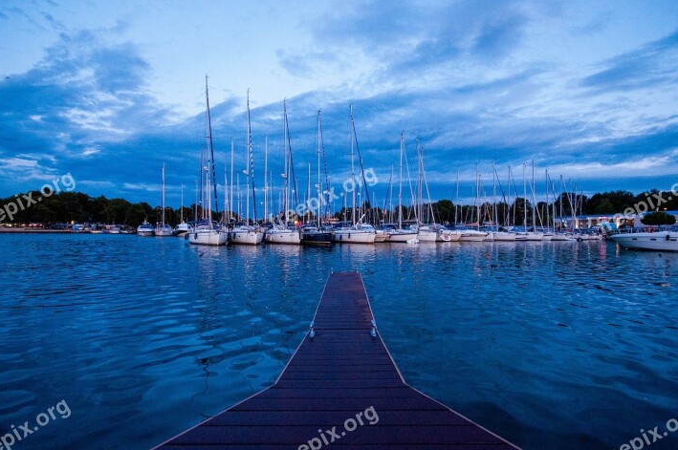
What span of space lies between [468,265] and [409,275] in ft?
28.7

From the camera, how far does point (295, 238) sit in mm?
55315

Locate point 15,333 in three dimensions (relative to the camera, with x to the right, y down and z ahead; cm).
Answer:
(-947, 321, 1156)

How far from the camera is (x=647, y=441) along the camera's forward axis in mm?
5879

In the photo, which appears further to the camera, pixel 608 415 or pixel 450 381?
pixel 450 381

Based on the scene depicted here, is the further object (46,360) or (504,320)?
(504,320)

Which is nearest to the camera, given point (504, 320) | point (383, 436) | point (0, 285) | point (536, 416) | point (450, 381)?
point (383, 436)

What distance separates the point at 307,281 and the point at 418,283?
624cm

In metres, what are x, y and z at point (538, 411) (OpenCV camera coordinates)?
(3.56, 3.32, 6.77)

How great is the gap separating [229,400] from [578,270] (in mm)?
28409

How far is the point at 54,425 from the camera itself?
20.9 feet

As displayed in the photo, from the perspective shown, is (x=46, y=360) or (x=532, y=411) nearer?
(x=532, y=411)

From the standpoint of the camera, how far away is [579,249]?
52.3 meters

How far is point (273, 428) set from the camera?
493 centimetres

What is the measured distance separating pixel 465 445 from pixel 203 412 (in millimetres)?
4453

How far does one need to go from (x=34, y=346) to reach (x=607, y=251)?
5677cm

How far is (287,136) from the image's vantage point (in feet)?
189

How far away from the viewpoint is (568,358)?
9359 mm

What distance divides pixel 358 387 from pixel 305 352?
2.38 meters

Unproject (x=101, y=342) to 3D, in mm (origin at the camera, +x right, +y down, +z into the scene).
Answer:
(-6500, 3242, 10758)

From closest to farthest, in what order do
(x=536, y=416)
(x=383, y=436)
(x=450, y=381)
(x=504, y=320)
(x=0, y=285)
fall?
(x=383, y=436) < (x=536, y=416) < (x=450, y=381) < (x=504, y=320) < (x=0, y=285)

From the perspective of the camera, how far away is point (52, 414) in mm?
6758

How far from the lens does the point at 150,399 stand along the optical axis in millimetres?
7230
